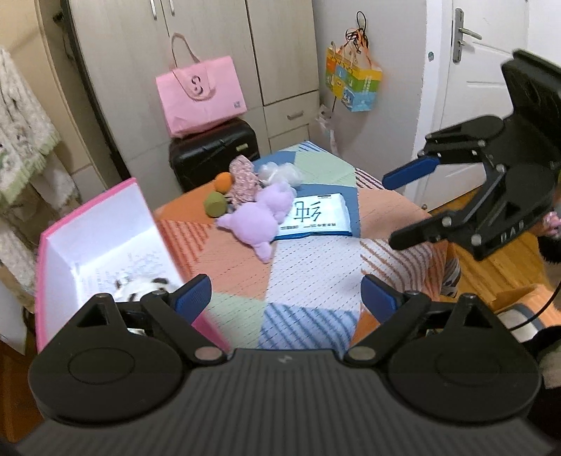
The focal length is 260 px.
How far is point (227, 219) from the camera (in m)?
0.389
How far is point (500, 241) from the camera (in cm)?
10.7
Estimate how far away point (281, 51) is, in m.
1.038
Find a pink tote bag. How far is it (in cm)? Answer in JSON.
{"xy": [201, 95], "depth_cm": 88.0}
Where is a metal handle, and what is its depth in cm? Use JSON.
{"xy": [464, 31], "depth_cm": 56.6}
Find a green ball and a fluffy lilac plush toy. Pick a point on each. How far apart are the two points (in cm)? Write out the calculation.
Green ball: at (215, 203), depth ≈ 41.6 cm
Fluffy lilac plush toy: at (254, 222), depth ≈ 36.4 cm
Offset across the image ≈ 7.6 cm
Depth offset = 41.6 − 36.4 = 5.2 cm
Distance = √(offset across the image² + depth offset²) = √(7.6² + 5.2²) = 9.2 cm
